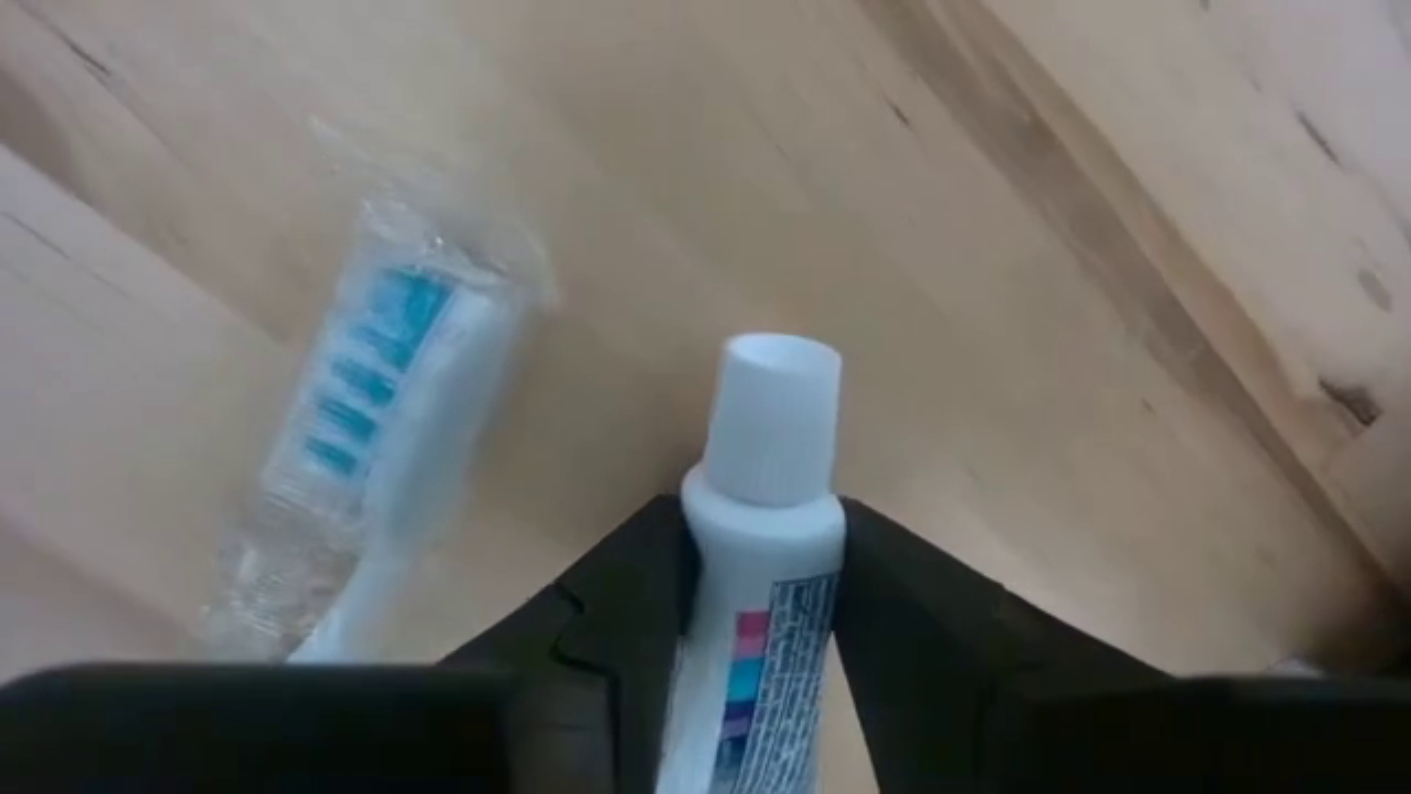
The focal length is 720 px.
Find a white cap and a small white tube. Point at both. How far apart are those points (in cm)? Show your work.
White cap: at (772, 442), depth: about 8.9 cm
Small white tube: at (766, 519), depth: about 9.0 cm
Offset in the image plane: about 1.0 cm
Depth offset = 9.0 - 8.9 = 0.1 cm
Distance = sqrt(offset in the image plane^2 + depth offset^2) = sqrt(1.0^2 + 0.1^2) = 1.0 cm
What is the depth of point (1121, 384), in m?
0.116
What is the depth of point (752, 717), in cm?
9.6
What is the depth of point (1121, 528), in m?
0.125
